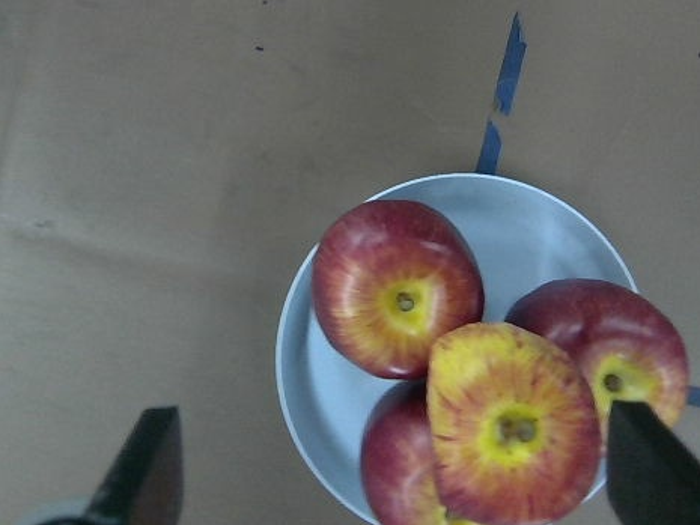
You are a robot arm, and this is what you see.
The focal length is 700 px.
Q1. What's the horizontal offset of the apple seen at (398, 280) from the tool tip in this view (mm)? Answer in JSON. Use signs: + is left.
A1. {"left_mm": -12}

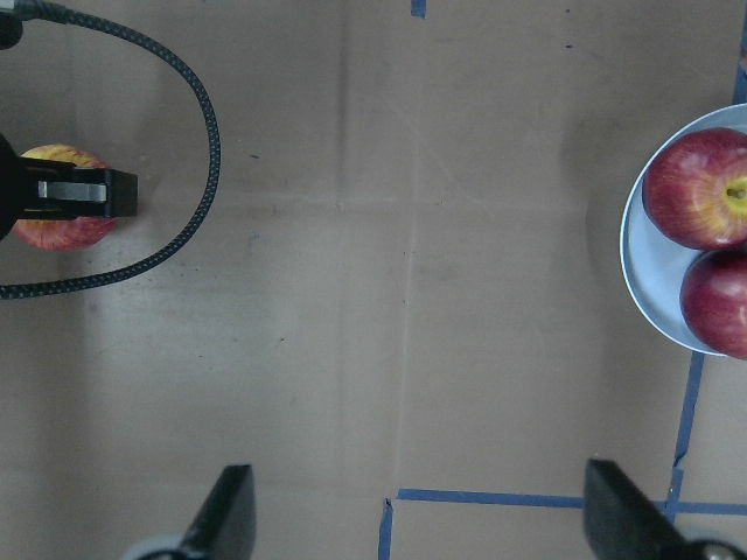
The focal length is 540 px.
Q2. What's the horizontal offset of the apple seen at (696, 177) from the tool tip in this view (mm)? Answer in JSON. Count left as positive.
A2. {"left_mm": -186}

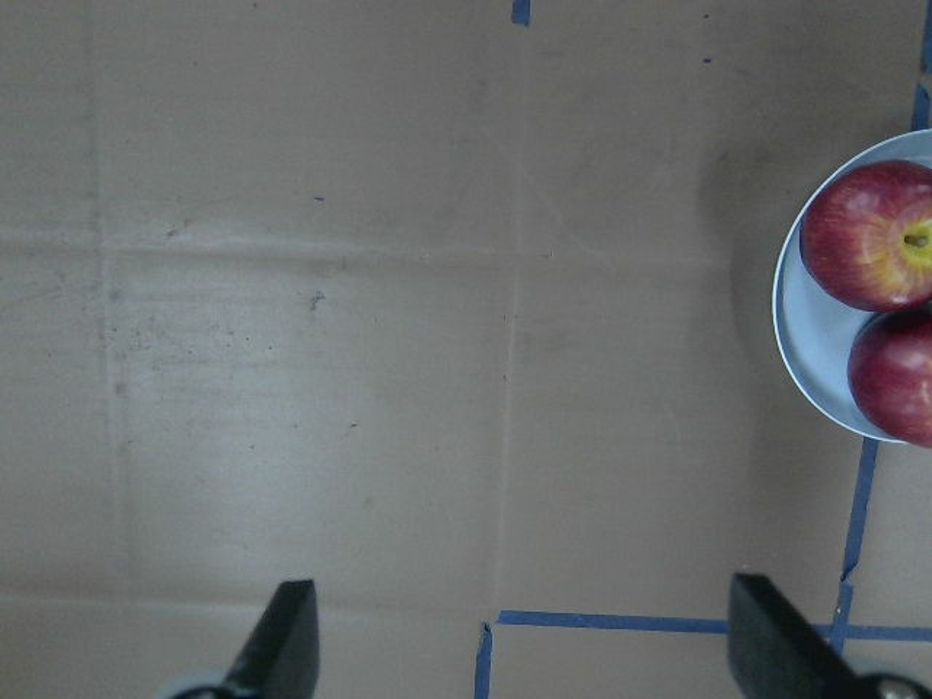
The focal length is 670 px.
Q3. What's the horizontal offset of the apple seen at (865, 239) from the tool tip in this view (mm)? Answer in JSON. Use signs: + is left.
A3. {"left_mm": -186}

